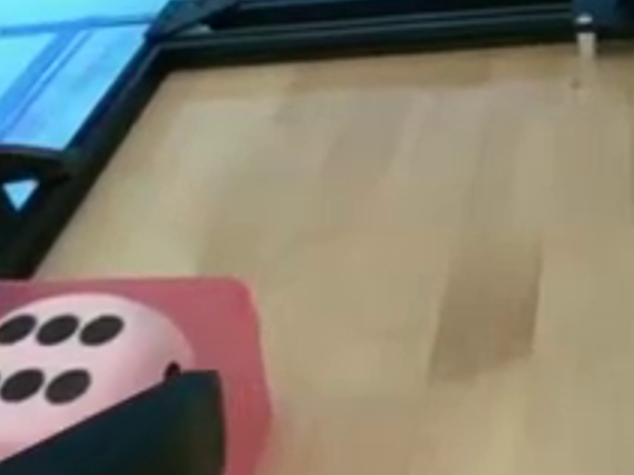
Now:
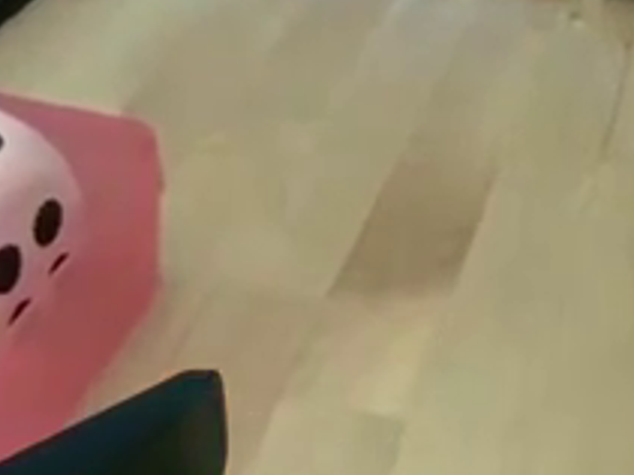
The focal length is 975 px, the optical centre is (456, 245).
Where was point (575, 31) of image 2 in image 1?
[580, 99]
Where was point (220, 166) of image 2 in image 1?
[298, 297]
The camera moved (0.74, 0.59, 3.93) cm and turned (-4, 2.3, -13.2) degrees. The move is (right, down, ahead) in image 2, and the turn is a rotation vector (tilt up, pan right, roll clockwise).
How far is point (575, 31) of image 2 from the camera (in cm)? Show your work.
Match in image 1: (580, 99)
Lens distortion: small
Corrected for the turn = (580, 99) rotated by (4, -2.3, 13.2) degrees = (580, 58)
Shift in y = 58 − 31 = 27 px
Pixels from centre = 58 − 245 = -187 px
Depth = (focal length × move down − pixels from centre × move ahead) / shift = (975 × 0.59 − (-187) × 3.93) / 27 = (575.25 − (-734.91)) / 27 = 1310.16 / 27 = 48.5 cm
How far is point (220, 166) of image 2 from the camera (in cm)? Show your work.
Match in image 1: (298, 297)
Lens distortion: small
Corrected for the turn = (298, 297) rotated by (4, -2.3, 13.2) degrees = (258, 187)
Shift in x = 258 − 220 = 38 px
Pixels from centre = 258 − 456 = -198 px
Depth = (focal length × move right − pixels from centre × move ahead) / shift = (975 × 0.74 − (-198) × 3.93) / 38 = (721.5 − (-778.14)) / 38 = 1499.64 / 38 = 39.5 cm
